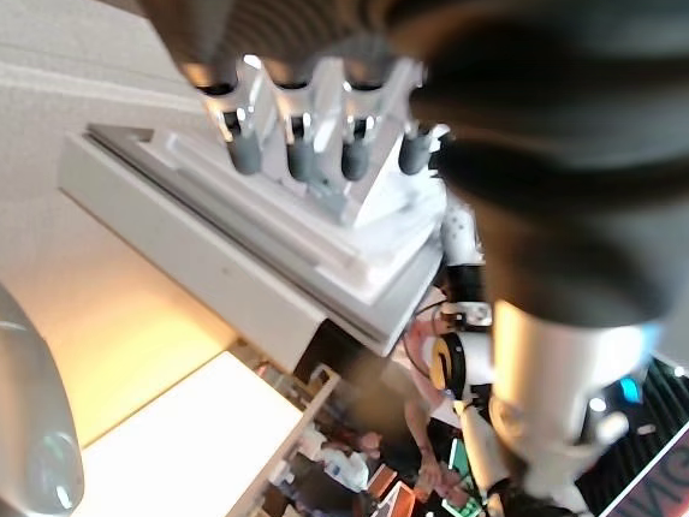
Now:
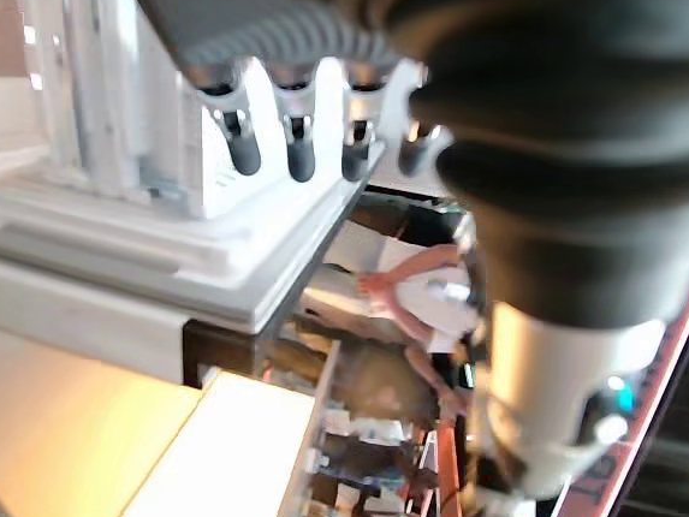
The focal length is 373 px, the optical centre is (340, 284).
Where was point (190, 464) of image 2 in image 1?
[165, 426]
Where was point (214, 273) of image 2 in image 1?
[352, 282]
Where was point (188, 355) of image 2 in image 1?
[310, 349]
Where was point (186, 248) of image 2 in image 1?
[334, 252]
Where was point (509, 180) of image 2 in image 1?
on the gripper
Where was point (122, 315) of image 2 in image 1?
[269, 289]
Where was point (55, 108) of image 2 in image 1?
[264, 92]
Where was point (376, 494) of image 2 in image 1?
out of view
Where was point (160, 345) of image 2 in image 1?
[291, 328]
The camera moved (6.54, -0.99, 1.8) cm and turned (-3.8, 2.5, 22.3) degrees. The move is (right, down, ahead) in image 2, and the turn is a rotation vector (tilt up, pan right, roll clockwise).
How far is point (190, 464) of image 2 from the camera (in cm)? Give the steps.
Match in image 1: (165, 426)
Lens distortion: small
Corrected for the turn = (165, 426) rotated by (3.8, -2.5, -22.3) degrees = (213, 459)
Shift in x = 213 - 190 = 23 px
Pixels from centre = 213 - 340 = -127 px
Depth = (focal length * move right - pixels from centre * move ahead) / shift = (373 * 6.54 - (-127) * 1.8) / 23 = (2439.42 - (-228.6)) / 23 = 2668.02 / 23 = 116.0 cm
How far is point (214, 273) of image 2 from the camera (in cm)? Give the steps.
Match in image 1: (352, 282)
Lens distortion: small
Corrected for the turn = (352, 282) rotated by (3.8, -2.5, -22.3) degrees = (330, 257)
Shift in x = 330 - 214 = 116 px
Pixels from centre = 330 - 340 = -10 px
Depth = (focal length * move right - pixels from centre * move ahead) / shift = (373 * 6.54 - (-10) * 1.8) / 116 = (2439.42 - (-18)) / 116 = 2457.42 / 116 = 21.2 cm
